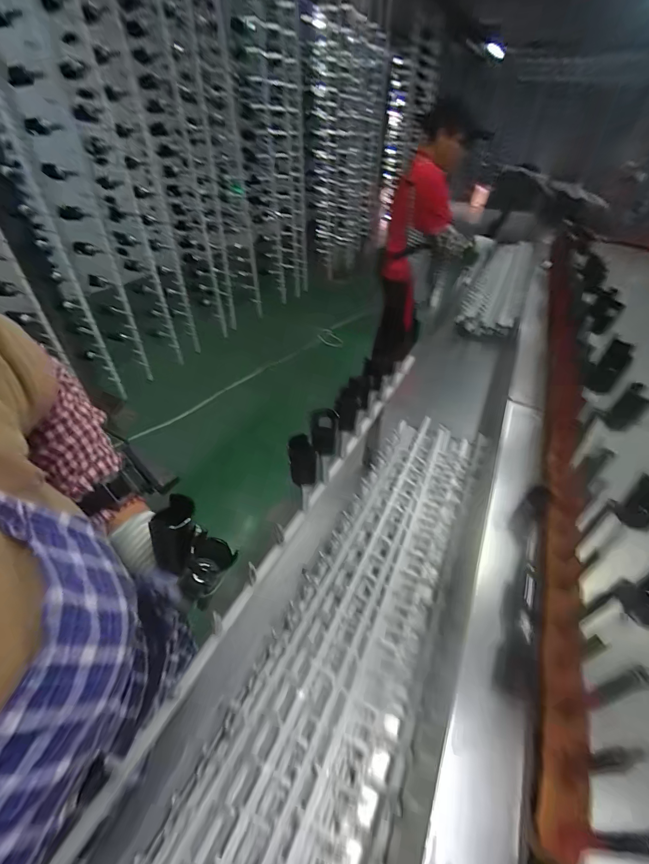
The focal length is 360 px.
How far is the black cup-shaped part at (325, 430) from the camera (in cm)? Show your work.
Edge pixels: (325, 408), (325, 457)
True size ≈ 7.9 cm
Apparent size = 457 - 408 = 49 px
Depth = focal length * true size / apparent size = 360 * 7.9 / 49 = 58.0 cm
